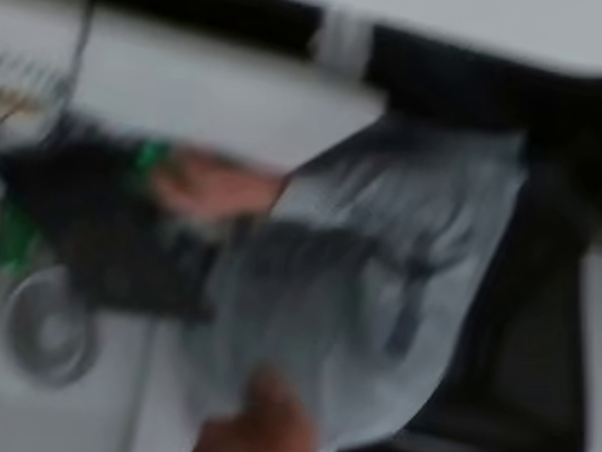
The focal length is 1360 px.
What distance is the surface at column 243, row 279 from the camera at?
208cm
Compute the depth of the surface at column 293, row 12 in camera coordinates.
130cm
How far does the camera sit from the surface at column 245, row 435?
210cm
